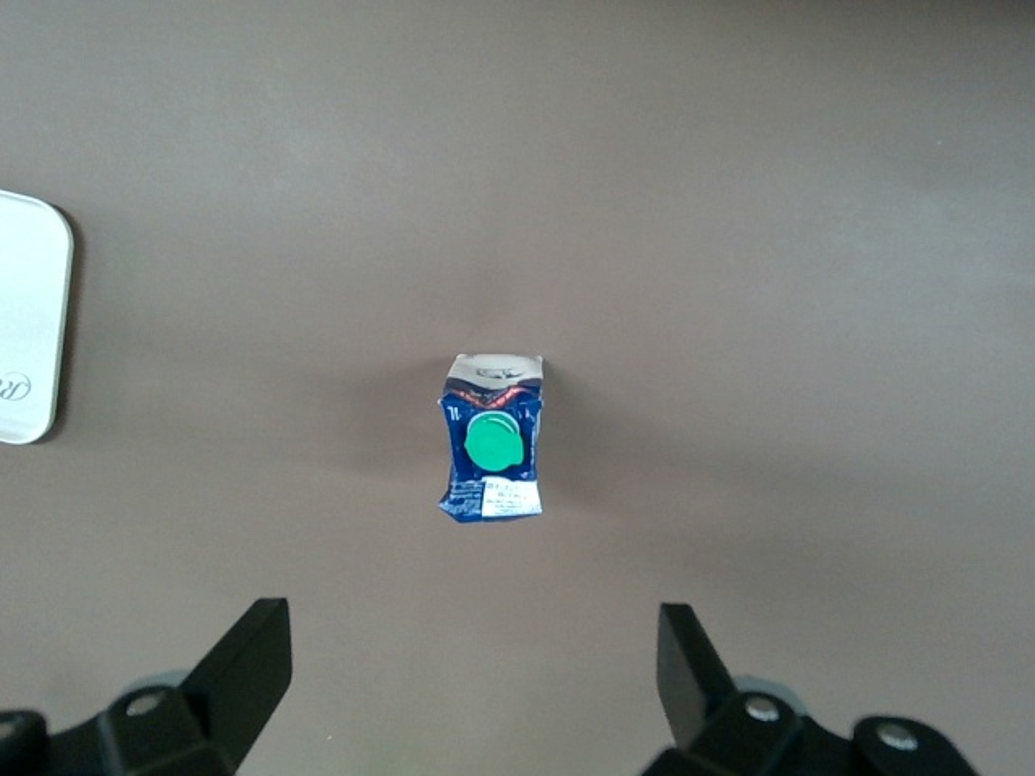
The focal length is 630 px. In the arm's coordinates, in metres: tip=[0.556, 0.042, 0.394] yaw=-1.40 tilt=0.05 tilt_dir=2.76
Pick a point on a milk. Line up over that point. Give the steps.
Milk: at (494, 438)
Where the gripper would land: (508, 440)
Error right in the image ~ -0.008 m
Error up in the image ~ 0.000 m
Image right, in the arm's axes = (cos(yaw), sin(yaw)) = (cos(-1.40), sin(-1.40)) = (0.170, -0.985)
Image up, in the arm's axes = (-sin(yaw), cos(yaw)) = (0.985, 0.170)
Move = error right * image right + error up * image up = -0.008 * (0.170, -0.985) + 0.000 * (0.985, 0.170) = (-0.001, 0.008) m
Goal = tip + move = (0.556, 0.042) + (-0.001, 0.008) = (0.555, 0.050) m
Length of the move = sqrt((-0.001)**2 + 0.008**2) = 0.008 m
Lined up before the move (within 0.02 m)? 0.008 < 0.02, so yes
